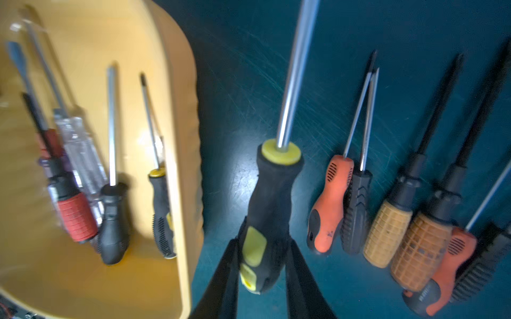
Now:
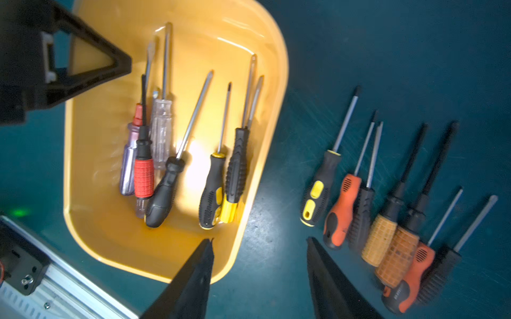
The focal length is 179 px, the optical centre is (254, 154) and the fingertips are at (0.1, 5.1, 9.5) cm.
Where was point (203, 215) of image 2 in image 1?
[159, 246]
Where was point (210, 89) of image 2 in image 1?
[121, 89]
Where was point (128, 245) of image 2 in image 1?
[89, 290]
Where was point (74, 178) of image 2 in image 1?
out of view
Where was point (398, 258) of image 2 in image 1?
[422, 258]
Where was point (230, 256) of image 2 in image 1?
[183, 302]
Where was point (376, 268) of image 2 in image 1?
[387, 268]
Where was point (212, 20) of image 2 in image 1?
out of view
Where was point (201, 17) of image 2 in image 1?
out of view
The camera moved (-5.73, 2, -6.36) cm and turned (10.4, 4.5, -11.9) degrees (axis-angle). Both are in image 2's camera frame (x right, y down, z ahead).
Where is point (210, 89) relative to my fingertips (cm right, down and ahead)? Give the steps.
Same point in image 1: (121, 89)
Lens distortion: small
Corrected for the turn = (121, 89) rotated by (-10.4, -4.5, 11.9) degrees = (121, 94)
Parallax in x = 121 - 210 = -89 px
Pixels from centre = 121 - 254 = -133 px
Depth = (focal length × move right - pixels from centre × move ahead) / parallax = (179 × (-5.73) - (-133) × (-6.36)) / (-89) = (-1025.67 - 845.88) / (-89) = -1871.55 / (-89) = 21.0 cm
Right of the camera ≈ -5.2 cm
Down from the camera ≈ -7.1 cm
From the fingertips = (right, down, depth) - fingertips = (-5.2, -7.1, 21.0) - (0.1, 5.1, 9.5) = (-5.3, -12.2, 11.5) cm
Between the fingers? no
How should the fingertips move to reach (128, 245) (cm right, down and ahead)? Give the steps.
Same point in image 1: (89, 290)
Lens distortion: small
Corrected for the turn = (89, 290) rotated by (-10.4, -4.5, 11.9) degrees = (-7, 315)
Parallax in x = -7 - 128 = -135 px
Pixels from centre = -7 - 254 = -261 px
Depth = (focal length × move right - pixels from centre × move ahead) / parallax = (179 × (-5.73) - (-261) × (-6.36)) / (-135) = (-1025.67 - 1659.96) / (-135) = -2685.63 / (-135) = 19.9 cm
Right of the camera ≈ -14.1 cm
Down from the camera ≈ 9.4 cm
From the fingertips = (right, down, depth) - fingertips = (-14.1, 9.4, 19.9) - (0.1, 5.1, 9.5) = (-14.2, 4.3, 10.4) cm
Between the fingers? no
